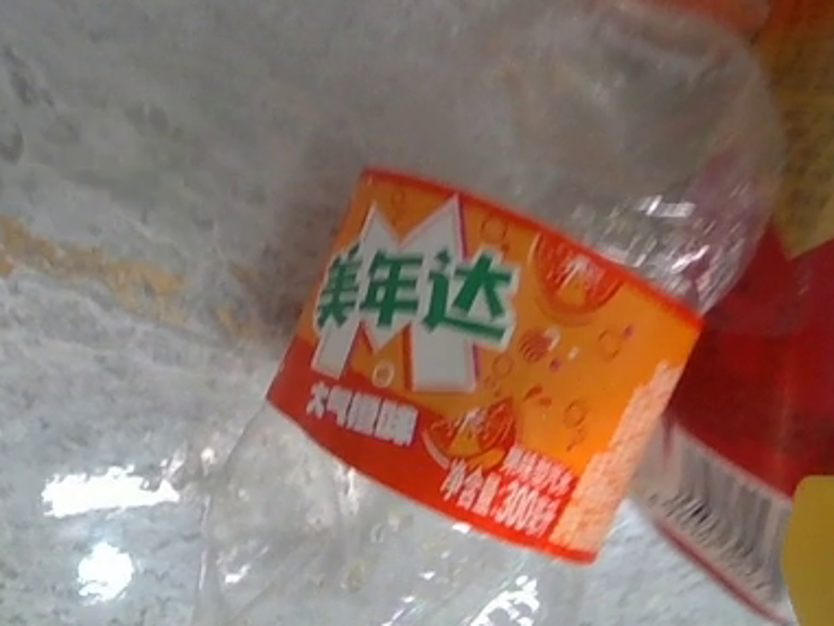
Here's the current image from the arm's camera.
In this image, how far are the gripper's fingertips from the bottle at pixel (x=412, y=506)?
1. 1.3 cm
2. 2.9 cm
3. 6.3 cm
2. 2.9 cm
